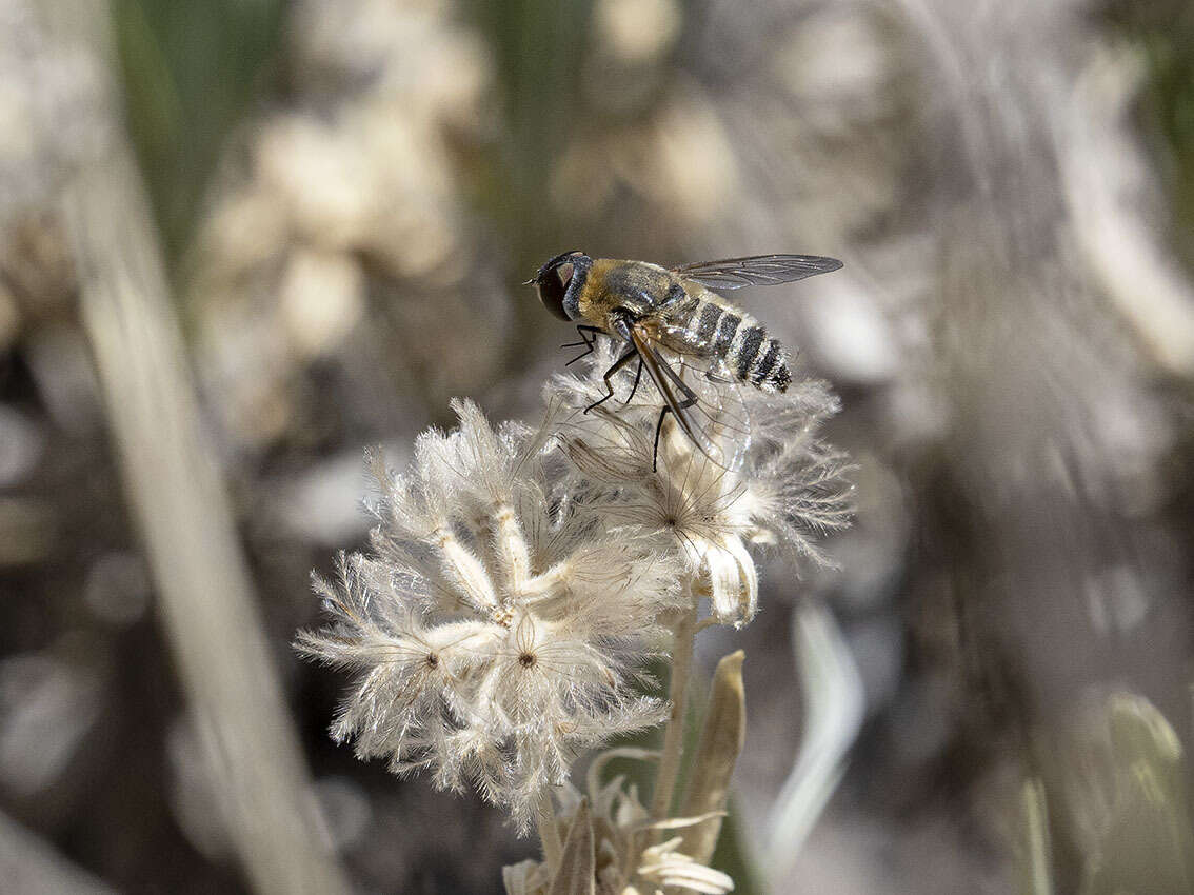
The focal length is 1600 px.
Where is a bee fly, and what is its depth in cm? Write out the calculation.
Location: (676, 323)
Opposite edges: (525, 283), (785, 350)
Size in the image = √((785 − 525)² + (350 − 283)²) = 268 px
Real size ≈ 1.2 cm
Distance = focal length × real size ÷ size in the image = 1600 × 1.2 ÷ 268 = 7.2 cm
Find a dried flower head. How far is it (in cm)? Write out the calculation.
Location: (492, 617)
Opposite edges: (471, 402), (517, 821)
Size in the image = √((517 − 471)² + (821 − 402)²) = 422 px
Real size ≈ 1.7 cm
Distance = focal length × real size ÷ size in the image = 1600 × 1.7 ÷ 422 = 6.4 cm
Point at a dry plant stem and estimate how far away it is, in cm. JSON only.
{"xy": [677, 712], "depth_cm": 6.6}
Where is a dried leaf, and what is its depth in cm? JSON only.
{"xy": [716, 757], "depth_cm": 6.8}
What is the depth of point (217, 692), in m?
0.106
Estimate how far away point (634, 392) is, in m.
0.069
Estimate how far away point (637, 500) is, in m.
0.066
